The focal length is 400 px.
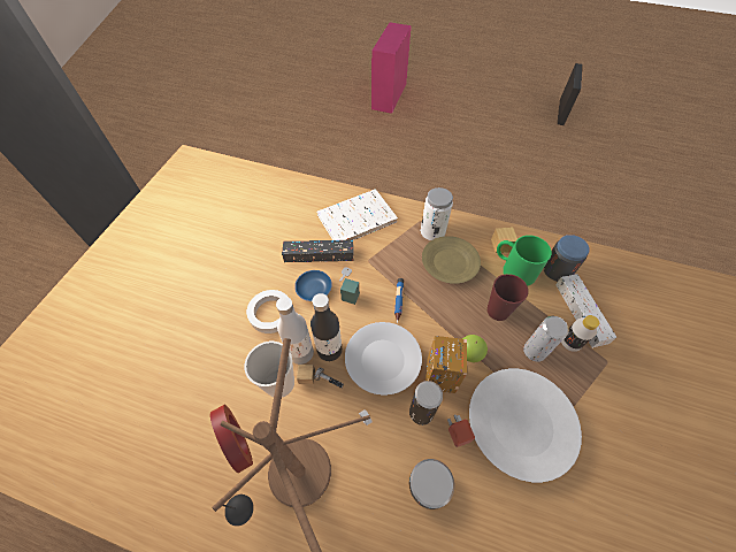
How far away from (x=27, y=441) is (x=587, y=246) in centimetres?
132.5

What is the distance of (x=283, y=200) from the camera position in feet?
4.016

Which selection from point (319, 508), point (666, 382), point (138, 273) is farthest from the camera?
point (138, 273)

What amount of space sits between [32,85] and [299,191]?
831 mm

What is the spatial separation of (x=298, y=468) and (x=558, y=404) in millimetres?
559

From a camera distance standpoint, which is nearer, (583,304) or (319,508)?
(319,508)

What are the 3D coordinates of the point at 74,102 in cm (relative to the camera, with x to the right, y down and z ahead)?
(-86.8, -51.1, 119.2)

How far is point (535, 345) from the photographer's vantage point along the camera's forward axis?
89.2cm

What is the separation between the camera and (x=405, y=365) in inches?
36.60

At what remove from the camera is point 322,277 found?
41.67 inches

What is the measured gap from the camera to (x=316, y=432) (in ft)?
1.929

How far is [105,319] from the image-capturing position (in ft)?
3.282

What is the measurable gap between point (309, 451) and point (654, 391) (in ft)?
2.526

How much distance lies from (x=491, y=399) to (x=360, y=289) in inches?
16.12

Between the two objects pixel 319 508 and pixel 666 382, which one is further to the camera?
pixel 666 382

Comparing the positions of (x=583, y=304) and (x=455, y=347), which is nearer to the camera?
(x=455, y=347)

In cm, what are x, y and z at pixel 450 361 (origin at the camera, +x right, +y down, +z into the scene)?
(16.4, 17.1, 80.5)

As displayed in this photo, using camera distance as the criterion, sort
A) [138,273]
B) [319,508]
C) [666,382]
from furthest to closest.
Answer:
[138,273], [666,382], [319,508]

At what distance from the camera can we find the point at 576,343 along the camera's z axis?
0.921 m

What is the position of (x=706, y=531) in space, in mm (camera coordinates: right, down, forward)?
(634, 479, 755)

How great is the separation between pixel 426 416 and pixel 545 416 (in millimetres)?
275

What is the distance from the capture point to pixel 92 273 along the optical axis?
1077mm

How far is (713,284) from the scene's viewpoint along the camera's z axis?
105.9 centimetres
